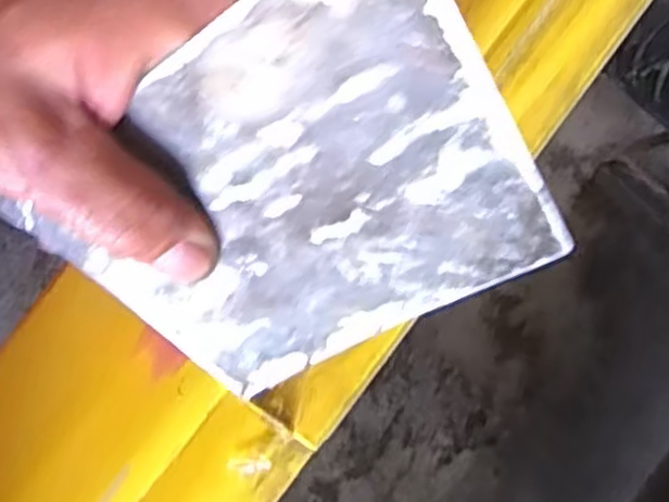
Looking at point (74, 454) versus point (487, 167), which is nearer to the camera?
point (487, 167)

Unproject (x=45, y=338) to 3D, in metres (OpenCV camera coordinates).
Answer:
(-0.095, 0.029, 0.263)

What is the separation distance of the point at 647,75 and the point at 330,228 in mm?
368

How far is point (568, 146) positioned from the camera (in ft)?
3.329

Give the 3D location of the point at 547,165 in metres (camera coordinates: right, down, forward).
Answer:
(0.263, -0.108, 1.034)

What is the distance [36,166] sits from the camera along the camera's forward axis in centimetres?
19.3

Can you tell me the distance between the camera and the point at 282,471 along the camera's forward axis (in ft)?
0.899

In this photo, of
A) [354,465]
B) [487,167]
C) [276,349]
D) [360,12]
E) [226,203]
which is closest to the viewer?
[360,12]

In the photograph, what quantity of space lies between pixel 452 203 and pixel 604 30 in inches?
5.16

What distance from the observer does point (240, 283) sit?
0.236m

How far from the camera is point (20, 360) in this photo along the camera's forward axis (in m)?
0.265

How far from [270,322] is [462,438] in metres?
0.755

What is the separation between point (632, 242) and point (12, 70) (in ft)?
3.121

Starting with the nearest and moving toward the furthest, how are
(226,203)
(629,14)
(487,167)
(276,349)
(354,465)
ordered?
1. (487,167)
2. (226,203)
3. (276,349)
4. (629,14)
5. (354,465)

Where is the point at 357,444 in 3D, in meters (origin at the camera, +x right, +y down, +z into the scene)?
(0.024, 0.217, 0.947)

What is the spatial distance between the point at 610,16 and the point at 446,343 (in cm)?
71.2

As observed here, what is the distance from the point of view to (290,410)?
0.883ft

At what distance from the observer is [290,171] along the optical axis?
208 mm

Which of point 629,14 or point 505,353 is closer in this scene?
point 629,14

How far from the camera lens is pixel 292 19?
177mm

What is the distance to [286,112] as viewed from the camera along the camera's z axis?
0.195 metres

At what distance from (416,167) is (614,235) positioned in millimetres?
900

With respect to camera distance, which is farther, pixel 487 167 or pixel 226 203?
pixel 226 203
